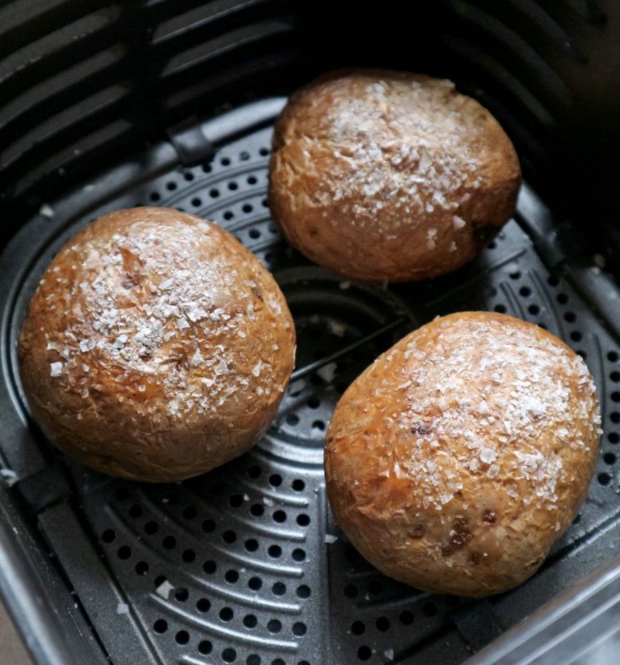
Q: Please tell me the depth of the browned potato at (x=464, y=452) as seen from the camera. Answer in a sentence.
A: It's about 14.7 inches away.
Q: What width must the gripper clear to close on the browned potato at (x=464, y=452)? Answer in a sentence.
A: It measures about 3.0 inches.
